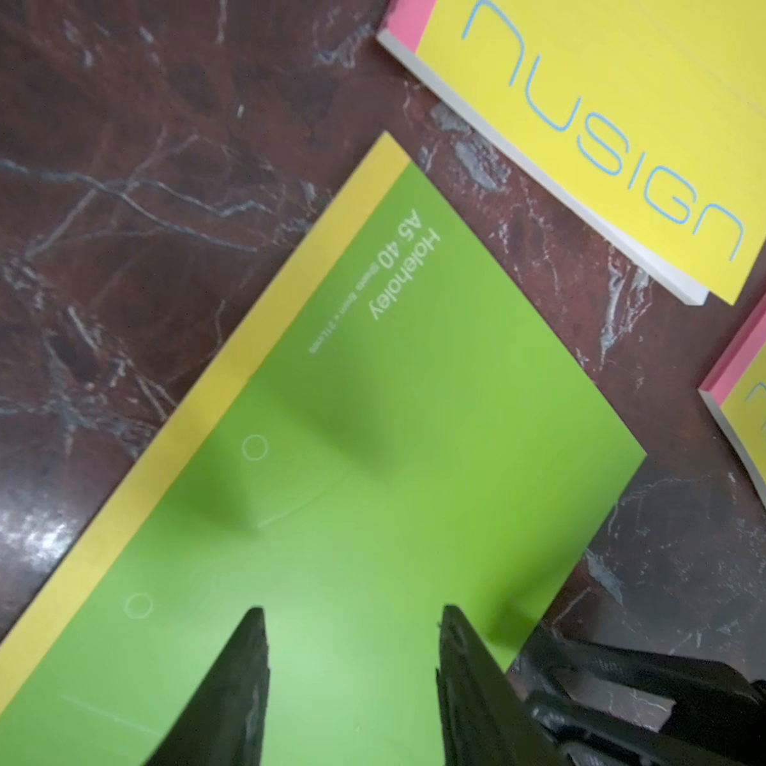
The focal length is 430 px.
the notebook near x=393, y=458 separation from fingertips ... 5cm
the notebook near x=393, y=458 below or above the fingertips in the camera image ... above
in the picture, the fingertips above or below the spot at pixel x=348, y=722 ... above
